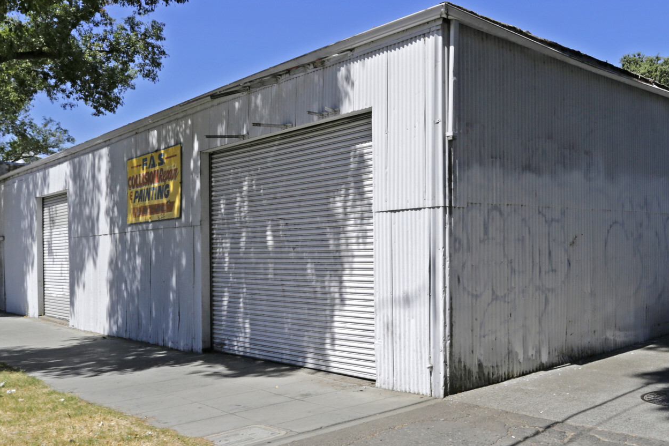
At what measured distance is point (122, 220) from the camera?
50.1 feet

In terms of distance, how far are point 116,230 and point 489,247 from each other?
9985 millimetres

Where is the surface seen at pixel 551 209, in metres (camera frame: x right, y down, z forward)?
(3.02, -0.19, 9.25)

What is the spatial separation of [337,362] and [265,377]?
1.07 meters

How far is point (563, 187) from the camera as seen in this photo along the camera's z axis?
9464mm

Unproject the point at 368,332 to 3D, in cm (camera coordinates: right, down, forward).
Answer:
(46, 144, 897)

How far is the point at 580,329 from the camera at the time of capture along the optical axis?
9.62 metres

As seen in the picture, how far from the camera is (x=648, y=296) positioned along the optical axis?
11154mm

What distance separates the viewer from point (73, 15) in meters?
17.4

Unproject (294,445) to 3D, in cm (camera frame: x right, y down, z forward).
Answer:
(-36, 204, 634)

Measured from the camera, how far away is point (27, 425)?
740 centimetres

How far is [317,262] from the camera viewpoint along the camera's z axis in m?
9.91

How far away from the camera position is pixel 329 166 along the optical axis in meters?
9.72

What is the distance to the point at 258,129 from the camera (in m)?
10.9

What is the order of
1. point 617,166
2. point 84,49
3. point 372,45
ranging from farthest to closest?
point 84,49 > point 617,166 > point 372,45

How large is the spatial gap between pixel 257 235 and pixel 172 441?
16.5 ft

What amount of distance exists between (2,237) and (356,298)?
60.1 feet

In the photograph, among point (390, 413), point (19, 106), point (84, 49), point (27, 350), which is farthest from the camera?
point (19, 106)

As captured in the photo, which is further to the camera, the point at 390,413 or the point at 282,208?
the point at 282,208

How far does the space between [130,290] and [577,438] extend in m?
11.1

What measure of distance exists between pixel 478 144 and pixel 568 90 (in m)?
2.40

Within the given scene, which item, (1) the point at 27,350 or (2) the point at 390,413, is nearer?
(2) the point at 390,413

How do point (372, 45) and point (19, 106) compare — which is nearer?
point (372, 45)
